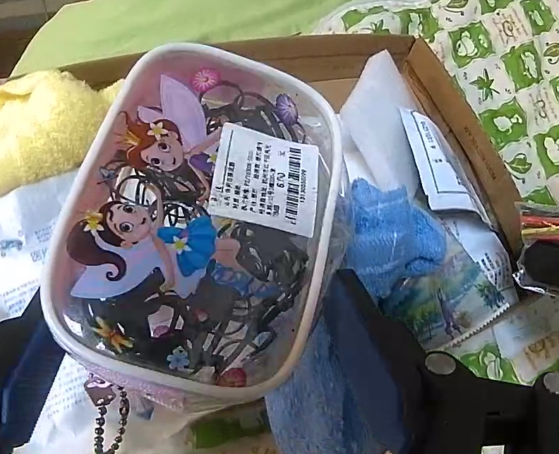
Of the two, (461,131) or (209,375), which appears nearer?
(209,375)

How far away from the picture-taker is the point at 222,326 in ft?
0.305

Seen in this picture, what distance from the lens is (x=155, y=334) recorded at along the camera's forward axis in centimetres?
8.7

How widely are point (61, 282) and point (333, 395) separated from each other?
10.1 cm

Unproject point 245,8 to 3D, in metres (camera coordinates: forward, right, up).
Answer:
(0.381, -0.027, 0.210)

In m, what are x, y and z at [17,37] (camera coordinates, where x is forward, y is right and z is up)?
(0.905, -0.682, 0.491)

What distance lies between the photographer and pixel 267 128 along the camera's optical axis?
0.112 metres

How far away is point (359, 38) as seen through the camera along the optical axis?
26.5 cm

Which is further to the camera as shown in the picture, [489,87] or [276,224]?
[489,87]

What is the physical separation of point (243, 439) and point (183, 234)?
115mm

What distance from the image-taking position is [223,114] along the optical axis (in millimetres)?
109

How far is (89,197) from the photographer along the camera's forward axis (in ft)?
0.293

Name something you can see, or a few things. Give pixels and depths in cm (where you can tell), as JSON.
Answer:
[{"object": "yellow towel", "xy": [10, 145], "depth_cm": 16.2}, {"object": "green sheet", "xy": [187, 10], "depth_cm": 38.3}, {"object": "clear cartoon-printed pouch", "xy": [194, 215]}, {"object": "cardboard box", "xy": [455, 116], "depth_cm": 27.3}]

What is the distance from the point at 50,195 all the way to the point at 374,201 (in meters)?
0.132

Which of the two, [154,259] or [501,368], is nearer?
[154,259]

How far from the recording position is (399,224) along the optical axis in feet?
0.513

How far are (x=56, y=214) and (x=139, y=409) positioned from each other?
8.8 centimetres

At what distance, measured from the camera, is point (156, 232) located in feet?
0.306
